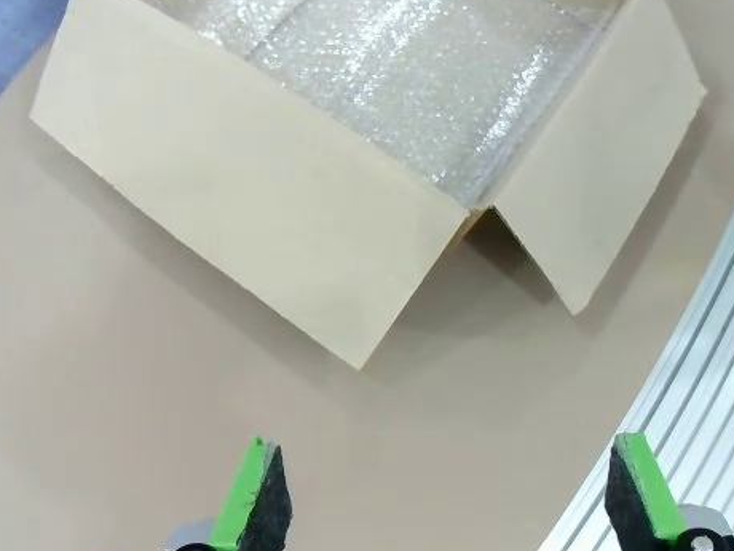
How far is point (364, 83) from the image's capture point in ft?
1.44

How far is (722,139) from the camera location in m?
0.45

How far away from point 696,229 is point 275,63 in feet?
1.24

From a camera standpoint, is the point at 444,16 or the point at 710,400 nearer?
the point at 444,16

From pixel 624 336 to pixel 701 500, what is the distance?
0.926 feet

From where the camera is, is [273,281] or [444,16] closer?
[273,281]

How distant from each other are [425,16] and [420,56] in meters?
0.04

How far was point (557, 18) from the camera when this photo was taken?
458 millimetres

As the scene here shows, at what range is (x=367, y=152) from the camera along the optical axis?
333 millimetres

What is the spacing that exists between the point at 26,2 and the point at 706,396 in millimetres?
2046

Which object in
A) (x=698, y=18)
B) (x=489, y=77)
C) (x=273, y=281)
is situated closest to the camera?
(x=273, y=281)

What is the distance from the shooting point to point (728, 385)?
1.817 feet

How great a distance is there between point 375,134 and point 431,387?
191mm

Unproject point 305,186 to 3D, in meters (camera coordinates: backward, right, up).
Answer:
(-0.350, -0.038, 0.054)

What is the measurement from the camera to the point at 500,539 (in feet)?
1.26

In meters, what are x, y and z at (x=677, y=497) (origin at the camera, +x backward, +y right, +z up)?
(-0.527, 0.330, -0.239)

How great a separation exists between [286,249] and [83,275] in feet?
0.57

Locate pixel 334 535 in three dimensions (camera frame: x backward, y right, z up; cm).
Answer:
(-38.2, -2.6, -18.3)

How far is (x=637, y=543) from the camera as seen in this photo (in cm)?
10.1

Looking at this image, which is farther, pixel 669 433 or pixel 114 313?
pixel 669 433

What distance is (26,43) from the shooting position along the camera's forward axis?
1.47 metres

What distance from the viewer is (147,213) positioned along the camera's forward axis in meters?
0.39

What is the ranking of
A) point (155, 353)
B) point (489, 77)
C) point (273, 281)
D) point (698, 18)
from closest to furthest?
point (273, 281) < point (155, 353) < point (489, 77) < point (698, 18)
